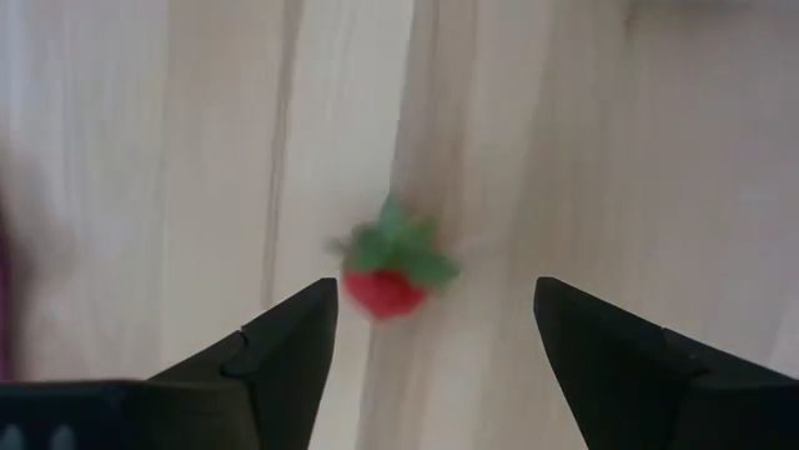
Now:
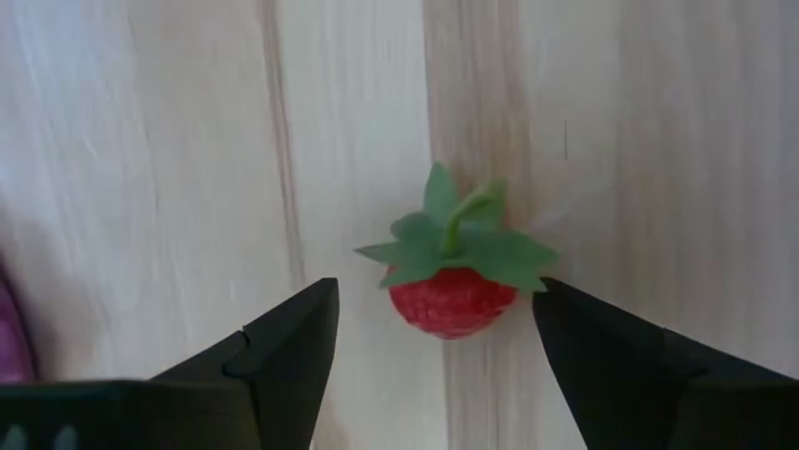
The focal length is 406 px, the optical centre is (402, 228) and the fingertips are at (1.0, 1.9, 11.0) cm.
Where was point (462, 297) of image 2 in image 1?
[394, 290]
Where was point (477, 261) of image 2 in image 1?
[408, 267]
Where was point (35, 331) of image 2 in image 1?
[12, 258]
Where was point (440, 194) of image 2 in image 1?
[390, 217]
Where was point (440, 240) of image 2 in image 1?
[385, 247]
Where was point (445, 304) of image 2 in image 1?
[381, 293]
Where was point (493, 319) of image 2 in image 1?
[412, 309]
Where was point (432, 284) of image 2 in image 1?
[375, 277]
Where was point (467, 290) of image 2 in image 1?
[398, 286]
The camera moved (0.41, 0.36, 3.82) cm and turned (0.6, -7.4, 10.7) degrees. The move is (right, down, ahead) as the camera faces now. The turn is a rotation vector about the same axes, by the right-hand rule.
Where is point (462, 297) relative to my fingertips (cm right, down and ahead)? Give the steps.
In image 1: (394, 290)
Lens distortion: small
Corrected for the turn = (394, 290) rotated by (-0.6, 7.4, -10.7) degrees = (459, 290)
Disparity in y = 290 − 297 = -7 px, too small to triangulate
Depth ≈ 10.1 cm
Right of the camera = (x − centre x) × depth / focal length = (462 − 402) × 10.1 / 406 = 1.5 cm
Down from the camera = (y − centre y) × depth / focal length = (297 − 228) × 10.1 / 406 = 1.7 cm
From the fingertips = (right, down, depth) − fingertips = (1.5, 1.7, 10.1) − (1.0, 1.9, 11.0) = (0.5, -0.2, -0.9) cm
Would closing now pinch that exact spot? yes
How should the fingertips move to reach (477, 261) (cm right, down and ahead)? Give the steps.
In image 1: (408, 267)
Lens distortion: small
Corrected for the turn = (408, 267) rotated by (-0.6, 7.4, -10.7) degrees = (468, 265)
Disparity in x = 468 − 477 = -9 px, too small to triangulate
Depth ≈ 10.3 cm
Right of the camera = (x − centre x) × depth / focal length = (477 − 402) × 10.3 / 406 = 1.9 cm
Down from the camera = (y − centre y) × depth / focal length = (261 − 228) × 10.3 / 406 = 0.8 cm
From the fingertips = (right, down, depth) − fingertips = (1.9, 0.8, 10.3) − (1.0, 1.9, 11.0) = (0.9, -1.1, -0.7) cm
Would closing now pinch that exact spot? maybe
